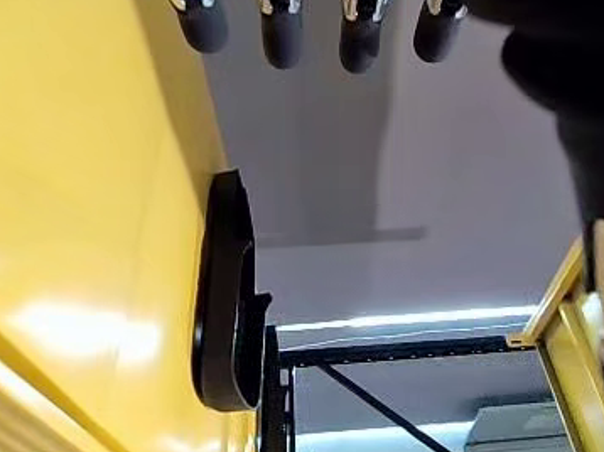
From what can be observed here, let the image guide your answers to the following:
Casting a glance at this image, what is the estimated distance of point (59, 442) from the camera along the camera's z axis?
0.833 feet

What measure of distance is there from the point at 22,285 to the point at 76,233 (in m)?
0.053

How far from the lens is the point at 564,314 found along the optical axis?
104.9 centimetres

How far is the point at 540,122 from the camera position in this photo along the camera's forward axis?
103.1 cm

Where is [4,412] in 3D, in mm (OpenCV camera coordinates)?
(-121, 76, 222)

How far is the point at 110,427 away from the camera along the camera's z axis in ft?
0.964

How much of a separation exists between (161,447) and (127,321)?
4.22 inches

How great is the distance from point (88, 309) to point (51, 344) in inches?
1.61

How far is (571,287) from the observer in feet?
3.353

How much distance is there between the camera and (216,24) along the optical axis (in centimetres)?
15.5

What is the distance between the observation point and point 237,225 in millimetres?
574

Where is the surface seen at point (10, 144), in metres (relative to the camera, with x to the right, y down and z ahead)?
(-0.117, -0.033, 0.216)

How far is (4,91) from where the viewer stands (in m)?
0.213

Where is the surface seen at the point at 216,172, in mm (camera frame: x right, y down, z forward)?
(-102, -64, 633)

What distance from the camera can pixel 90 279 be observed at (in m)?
0.280

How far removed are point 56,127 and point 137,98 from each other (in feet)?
0.395
